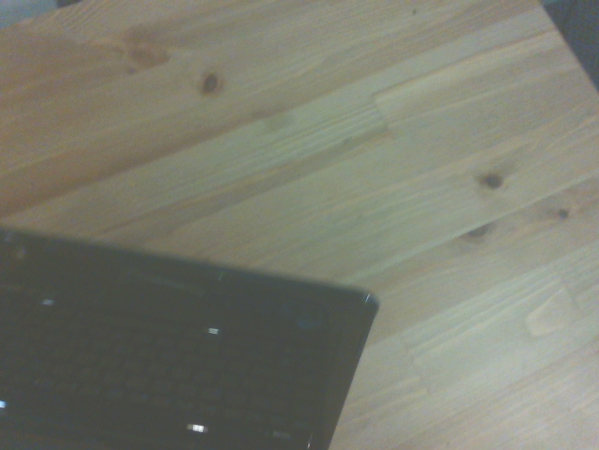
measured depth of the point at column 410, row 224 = 44cm
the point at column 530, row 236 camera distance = 44cm
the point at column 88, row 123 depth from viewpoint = 45cm
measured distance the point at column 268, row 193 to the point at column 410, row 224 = 11cm
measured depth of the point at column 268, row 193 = 44cm
